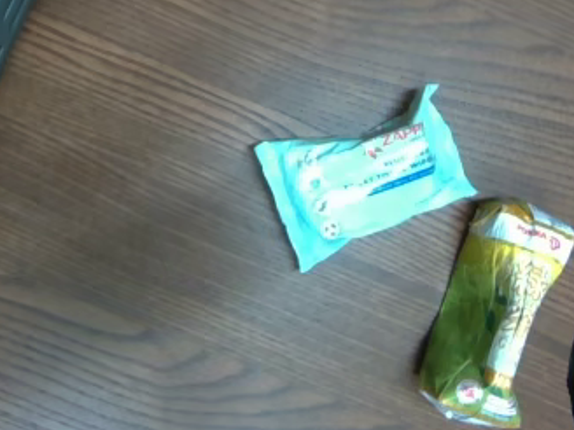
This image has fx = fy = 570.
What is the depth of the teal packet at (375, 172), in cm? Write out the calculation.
Actual span ≈ 12.3 cm
Opposite edges: (278, 209), (454, 142)
Span in the image = √((454 − 278)² + (209 − 142)²) = 188 px
Depth = focal length × actual span / span in the image = 570 × 12.3 / 188 = 37.3 cm
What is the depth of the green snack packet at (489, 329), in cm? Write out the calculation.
Actual span ≈ 13.7 cm
Opposite edges: (462, 420), (528, 202)
Span in the image = √((528 − 462)² + (420 − 202)²) = 228 px
Depth = focal length × actual span / span in the image = 570 × 13.7 / 228 = 34.2 cm
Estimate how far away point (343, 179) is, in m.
0.350
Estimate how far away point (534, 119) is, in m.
0.395
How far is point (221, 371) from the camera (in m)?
0.367
